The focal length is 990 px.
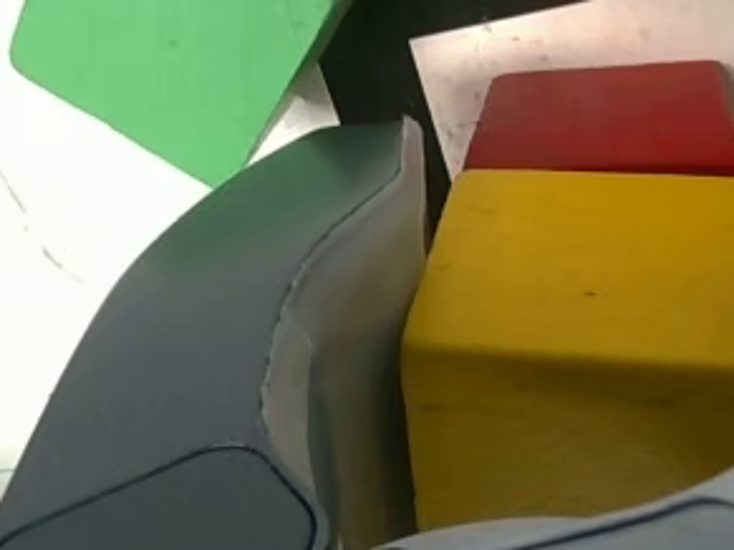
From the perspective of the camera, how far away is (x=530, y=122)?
0.514 feet

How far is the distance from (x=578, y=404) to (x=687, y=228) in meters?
0.028

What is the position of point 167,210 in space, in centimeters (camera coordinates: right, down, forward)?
(-4.2, -1.4, 21.3)

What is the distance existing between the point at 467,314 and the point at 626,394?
2.0 cm

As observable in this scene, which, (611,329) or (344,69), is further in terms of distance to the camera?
(344,69)

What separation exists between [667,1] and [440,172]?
5.4 cm

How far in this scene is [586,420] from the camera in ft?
0.351

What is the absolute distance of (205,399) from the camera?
8.1 cm

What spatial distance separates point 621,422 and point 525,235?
0.090 ft

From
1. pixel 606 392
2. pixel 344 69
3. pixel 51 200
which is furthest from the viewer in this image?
pixel 51 200

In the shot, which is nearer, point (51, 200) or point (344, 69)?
point (344, 69)

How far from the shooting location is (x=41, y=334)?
241mm

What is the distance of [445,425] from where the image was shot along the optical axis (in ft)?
0.372

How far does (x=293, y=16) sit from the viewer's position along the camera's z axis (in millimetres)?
138

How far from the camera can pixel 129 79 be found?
0.489 ft

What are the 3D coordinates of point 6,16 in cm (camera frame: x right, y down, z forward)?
(-7.1, -5.1, 19.5)

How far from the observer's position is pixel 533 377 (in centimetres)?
10.7

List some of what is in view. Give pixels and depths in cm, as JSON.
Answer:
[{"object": "matte yellow cube", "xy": [591, 336], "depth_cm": 10.6}]
